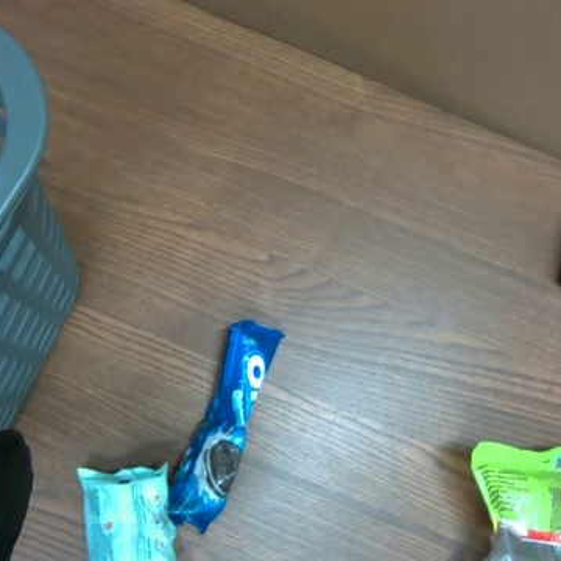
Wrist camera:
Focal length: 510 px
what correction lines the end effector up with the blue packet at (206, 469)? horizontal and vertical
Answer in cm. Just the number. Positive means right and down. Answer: -7.3, 26.6
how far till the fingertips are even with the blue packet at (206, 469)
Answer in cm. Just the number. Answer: 25.0
